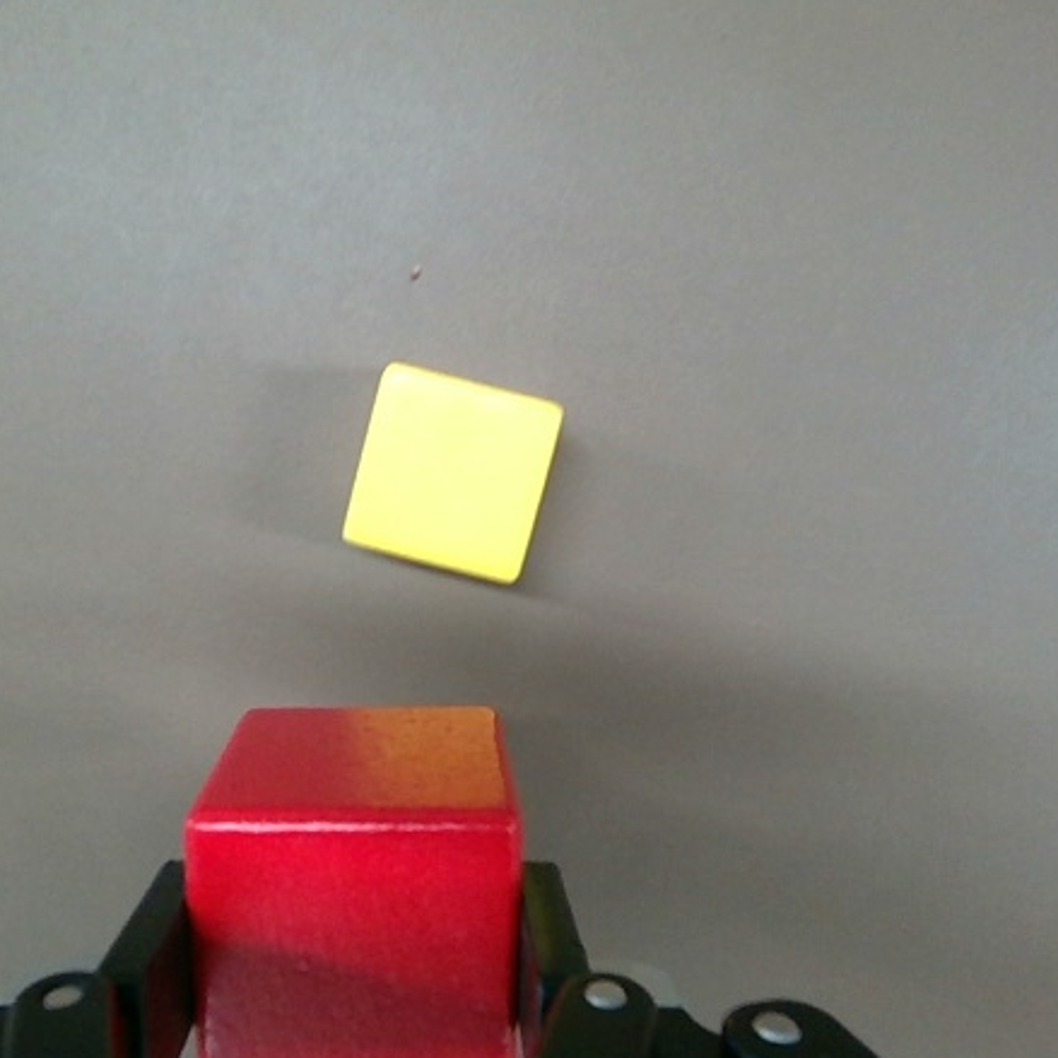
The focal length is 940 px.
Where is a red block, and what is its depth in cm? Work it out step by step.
Position in the image: (353, 837)
Edge pixels: (189, 904), (519, 904)
Apparent size = 519 - 189 = 330 px
Actual size ~ 4.8 cm
Distance from the camera = focal length * actual size / apparent size = 940 * 4.8 / 330 = 13.7 cm
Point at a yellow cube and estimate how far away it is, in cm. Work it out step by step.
Position in the image: (461, 451)
Edge pixels: (364, 450), (541, 496)
Apparent size = sqrt((541 - 364)**2 + (496 - 450)**2) = 183 px
Actual size ~ 5.0 cm
Distance from the camera = focal length * actual size / apparent size = 940 * 5.0 / 183 = 25.7 cm
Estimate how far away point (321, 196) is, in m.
0.287
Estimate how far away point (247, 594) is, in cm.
30.7
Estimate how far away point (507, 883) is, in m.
0.135
